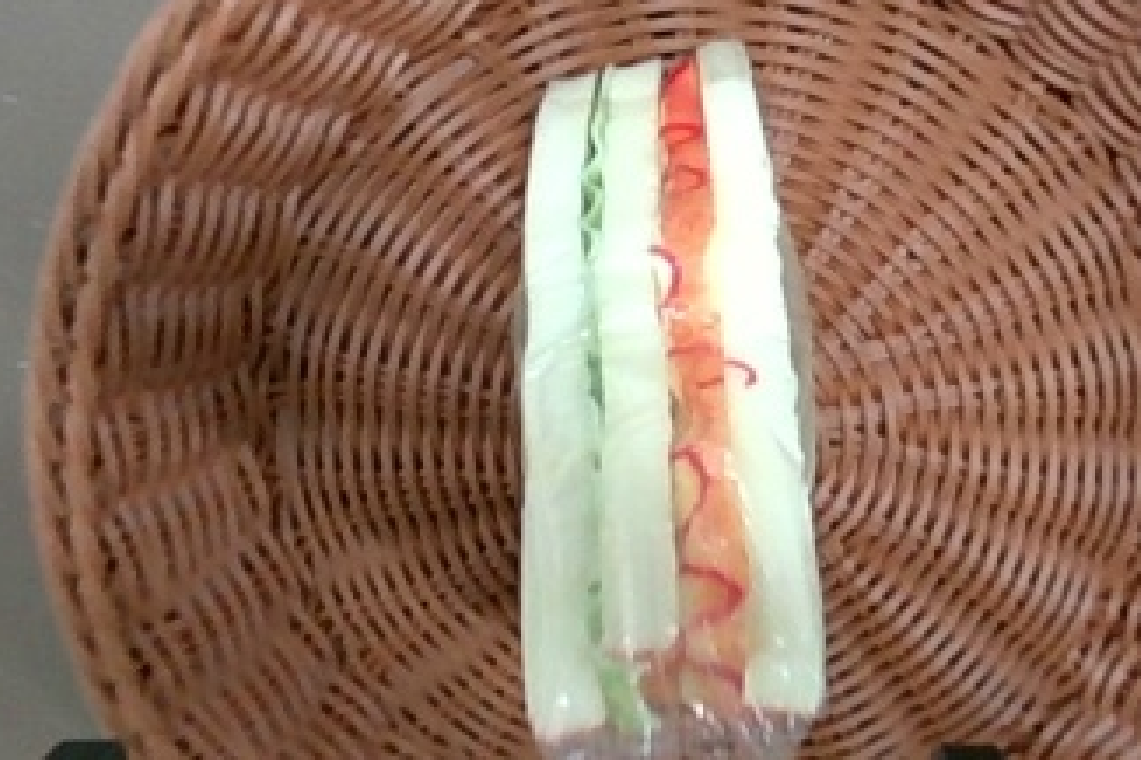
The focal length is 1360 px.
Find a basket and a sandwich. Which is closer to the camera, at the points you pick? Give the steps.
Basket: at (1128, 527), depth ~ 32.6 cm
Sandwich: at (670, 418), depth ~ 23.6 cm
Comparison: 23.6 < 32.6
Closer to the camera: sandwich
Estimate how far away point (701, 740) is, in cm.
21.1
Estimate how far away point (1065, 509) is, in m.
0.323
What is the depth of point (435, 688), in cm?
33.3
